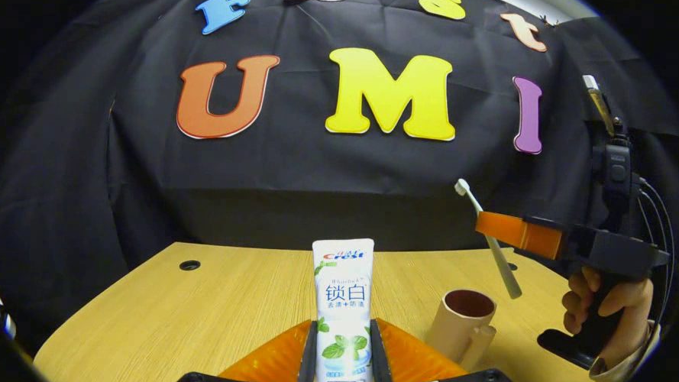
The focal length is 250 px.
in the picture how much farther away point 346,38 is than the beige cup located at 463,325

34.7 cm

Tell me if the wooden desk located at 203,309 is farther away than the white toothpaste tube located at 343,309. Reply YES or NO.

YES

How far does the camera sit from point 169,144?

52.5 cm

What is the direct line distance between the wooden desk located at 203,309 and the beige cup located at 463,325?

37.0 cm

